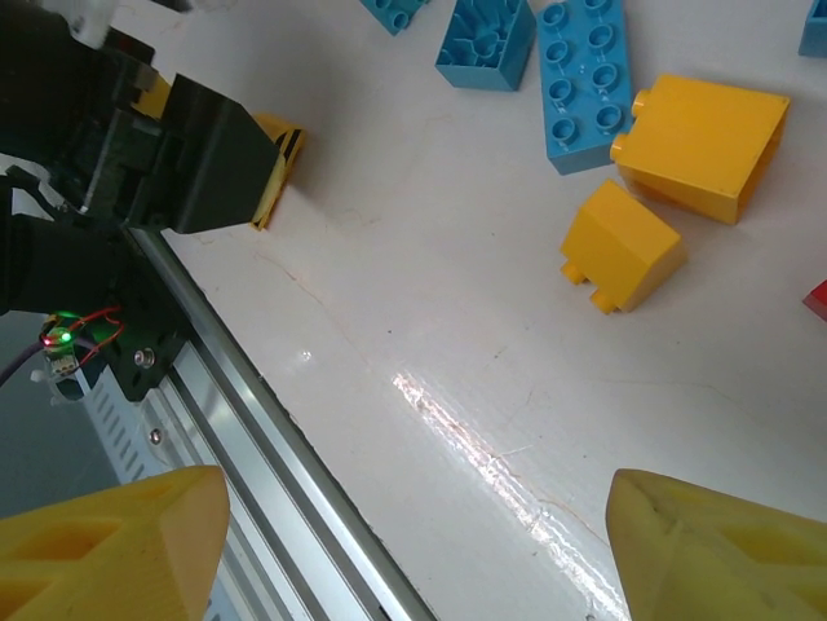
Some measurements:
**Is 10 inches more than the distance from the fingertips to the red lego?**
yes

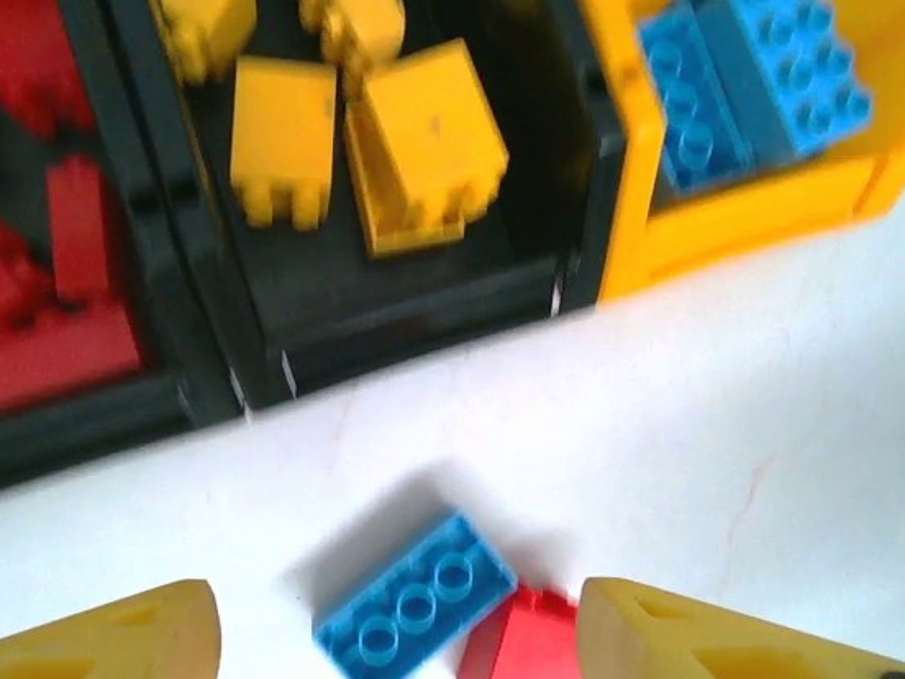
**Is 9 inches more than the distance from the fingertips to the blue lego seen at (448, 579)?**
yes

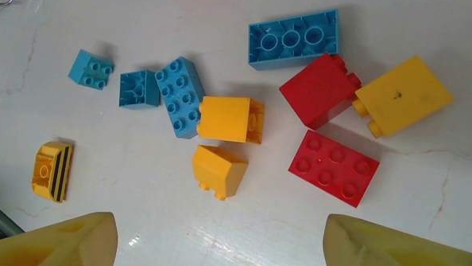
**Is 10 inches more than the distance from the fingertips to the blue brick seen at (291, 41)?**
yes

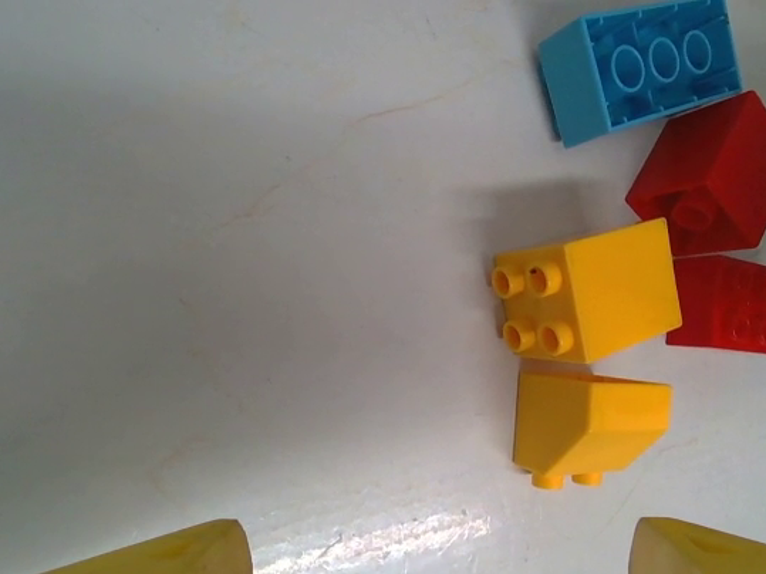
**Is 7 inches more than the distance from the fingertips to the studded yellow brick seen at (581, 299)?**
yes

